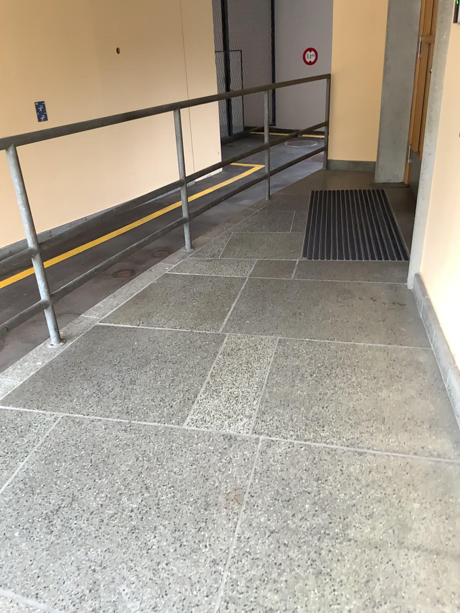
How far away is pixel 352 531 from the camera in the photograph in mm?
1388

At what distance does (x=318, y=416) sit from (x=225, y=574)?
690 millimetres

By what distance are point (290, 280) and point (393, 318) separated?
2.27 ft

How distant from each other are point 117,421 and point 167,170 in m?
1.77

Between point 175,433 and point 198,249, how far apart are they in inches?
73.9

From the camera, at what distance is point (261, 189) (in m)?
4.57

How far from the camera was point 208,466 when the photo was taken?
163cm

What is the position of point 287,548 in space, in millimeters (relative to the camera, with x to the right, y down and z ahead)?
(156, 661, 1352)

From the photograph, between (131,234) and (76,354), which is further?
(131,234)

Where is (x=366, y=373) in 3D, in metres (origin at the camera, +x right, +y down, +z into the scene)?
(0.56, 0.30, 2.06)

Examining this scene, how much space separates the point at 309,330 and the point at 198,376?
60cm

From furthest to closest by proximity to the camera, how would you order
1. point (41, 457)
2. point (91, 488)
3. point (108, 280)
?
point (108, 280) → point (41, 457) → point (91, 488)

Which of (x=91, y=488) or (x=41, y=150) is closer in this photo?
(x=91, y=488)

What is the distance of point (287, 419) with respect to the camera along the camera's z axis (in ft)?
6.01

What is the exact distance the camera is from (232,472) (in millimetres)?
1608

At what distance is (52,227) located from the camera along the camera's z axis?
7.58ft

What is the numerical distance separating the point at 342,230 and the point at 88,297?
6.50 ft

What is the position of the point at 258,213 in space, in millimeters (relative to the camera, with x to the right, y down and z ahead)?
(243, -708, 4148)

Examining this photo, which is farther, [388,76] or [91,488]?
[388,76]

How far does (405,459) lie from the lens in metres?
1.61

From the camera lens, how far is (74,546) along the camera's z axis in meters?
1.39

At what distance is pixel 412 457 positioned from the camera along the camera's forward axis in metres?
1.62

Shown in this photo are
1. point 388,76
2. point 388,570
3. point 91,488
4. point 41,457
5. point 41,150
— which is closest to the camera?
point 388,570
